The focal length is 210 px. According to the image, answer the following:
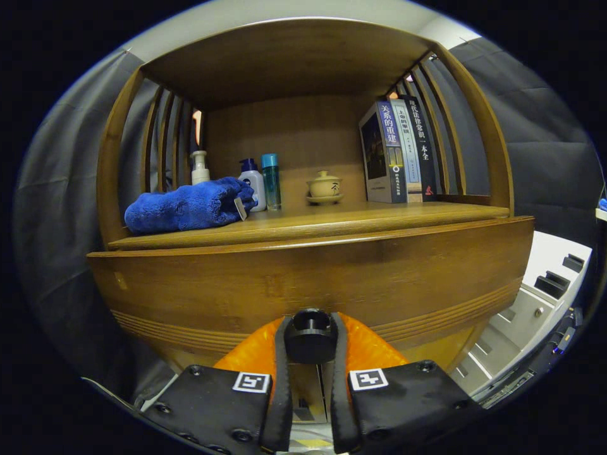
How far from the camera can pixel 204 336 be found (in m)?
0.152

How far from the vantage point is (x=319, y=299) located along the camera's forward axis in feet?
0.480

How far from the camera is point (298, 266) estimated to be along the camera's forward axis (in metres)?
0.144

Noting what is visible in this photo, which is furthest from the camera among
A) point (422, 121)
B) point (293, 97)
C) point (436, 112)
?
point (293, 97)

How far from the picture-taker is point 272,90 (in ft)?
1.344

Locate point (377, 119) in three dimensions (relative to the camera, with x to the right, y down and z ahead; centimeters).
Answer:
(13.8, -23.7, 32.5)

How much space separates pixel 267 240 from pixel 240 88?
46.4cm

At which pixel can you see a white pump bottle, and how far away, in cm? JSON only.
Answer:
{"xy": [199, 167], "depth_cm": 41.0}

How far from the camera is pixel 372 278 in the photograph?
144mm

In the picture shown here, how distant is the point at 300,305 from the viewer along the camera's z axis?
14.7cm

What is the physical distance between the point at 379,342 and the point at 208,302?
0.133 m

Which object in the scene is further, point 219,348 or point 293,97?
point 293,97

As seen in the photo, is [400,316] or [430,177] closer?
[400,316]

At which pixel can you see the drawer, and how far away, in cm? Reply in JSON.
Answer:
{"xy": [305, 284], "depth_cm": 14.5}

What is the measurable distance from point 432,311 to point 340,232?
0.402 feet

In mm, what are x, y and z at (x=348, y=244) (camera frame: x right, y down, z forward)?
(31, 14, 142)

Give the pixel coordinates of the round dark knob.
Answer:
(310, 333)

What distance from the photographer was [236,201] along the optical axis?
264 mm

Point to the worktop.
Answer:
[343,218]

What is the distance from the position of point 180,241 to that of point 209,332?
0.336ft

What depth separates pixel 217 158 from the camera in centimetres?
48.8

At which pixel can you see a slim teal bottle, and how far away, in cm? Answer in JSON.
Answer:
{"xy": [271, 181], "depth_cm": 42.6}
